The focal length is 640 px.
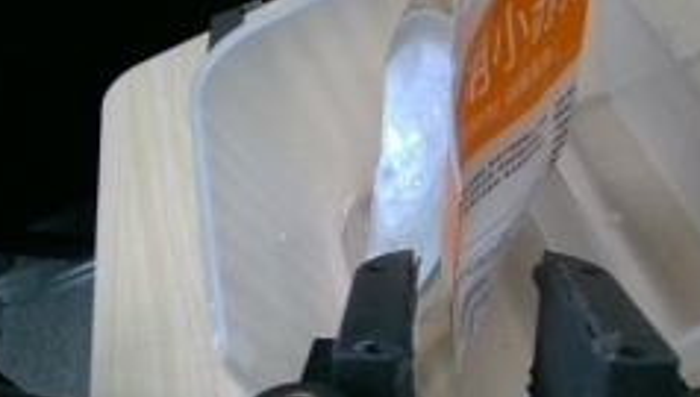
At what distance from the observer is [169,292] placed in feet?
0.99

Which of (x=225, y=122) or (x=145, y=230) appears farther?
(x=145, y=230)

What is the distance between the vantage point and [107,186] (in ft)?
1.20

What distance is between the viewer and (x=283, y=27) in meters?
0.23

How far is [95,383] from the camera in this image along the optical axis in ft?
0.94

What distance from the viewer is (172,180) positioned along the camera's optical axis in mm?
350

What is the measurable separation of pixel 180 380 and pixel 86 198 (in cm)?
97.5

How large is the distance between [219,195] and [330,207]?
9.4 centimetres

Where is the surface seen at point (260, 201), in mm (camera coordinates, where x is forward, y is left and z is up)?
(223, 30, -1)

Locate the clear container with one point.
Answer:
[277, 124]

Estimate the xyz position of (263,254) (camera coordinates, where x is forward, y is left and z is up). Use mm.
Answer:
(205, 27, -18)

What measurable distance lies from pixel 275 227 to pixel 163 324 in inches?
3.87

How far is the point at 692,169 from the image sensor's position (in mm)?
230

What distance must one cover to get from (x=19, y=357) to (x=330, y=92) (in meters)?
1.27

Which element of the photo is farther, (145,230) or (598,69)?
(145,230)

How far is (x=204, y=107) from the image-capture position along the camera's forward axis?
0.21 meters

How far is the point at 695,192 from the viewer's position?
0.740 ft

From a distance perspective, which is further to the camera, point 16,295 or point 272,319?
point 16,295

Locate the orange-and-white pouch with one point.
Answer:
[519,92]
